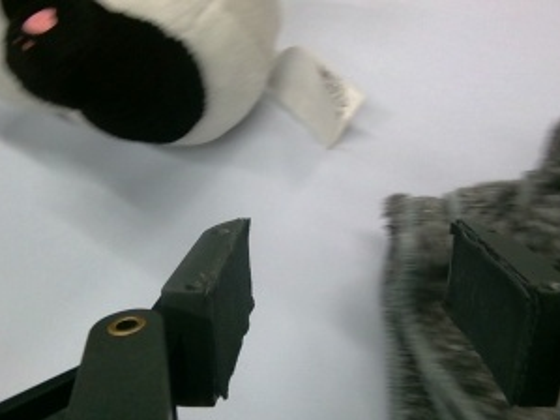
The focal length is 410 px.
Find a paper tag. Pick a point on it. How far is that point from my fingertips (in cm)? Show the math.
Where the fingertips would meet: pixel (349, 248), depth ~ 11.2 cm
Paper tag: pixel (319, 98), depth ~ 26.2 cm
Forward = object depth - fingertip depth = 26.2 - 11.2 = 15.0 cm
Right of the fingertips ~ -0.8 cm
Down from the fingertips ~ -8.8 cm
Distance = sqrt(forward**2 + right**2 + down**2) = sqrt(15.0**2 + (-0.8)**2 + (-8.8)**2) = 17.4 cm
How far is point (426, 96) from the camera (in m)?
0.250
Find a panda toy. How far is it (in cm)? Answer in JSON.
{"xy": [148, 68], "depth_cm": 18.4}
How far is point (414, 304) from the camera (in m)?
0.174
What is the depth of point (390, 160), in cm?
22.9
